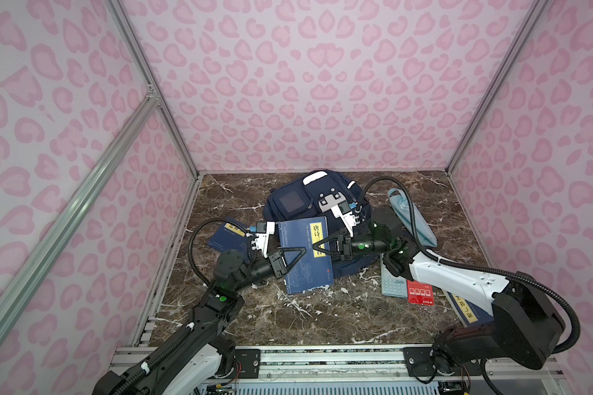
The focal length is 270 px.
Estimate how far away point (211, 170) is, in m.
1.269
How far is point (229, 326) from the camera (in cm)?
81.9
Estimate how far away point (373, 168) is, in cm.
126.6
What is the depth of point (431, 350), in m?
0.765
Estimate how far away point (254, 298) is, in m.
0.871
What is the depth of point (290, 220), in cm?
71.0
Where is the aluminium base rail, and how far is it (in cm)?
(387, 362), 76.3 cm
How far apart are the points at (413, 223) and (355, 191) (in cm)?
49.8
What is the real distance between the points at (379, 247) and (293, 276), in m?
0.231
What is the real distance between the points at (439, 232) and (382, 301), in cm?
36.7
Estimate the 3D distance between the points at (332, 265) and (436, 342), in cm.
31.5
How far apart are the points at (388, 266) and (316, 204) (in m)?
0.458
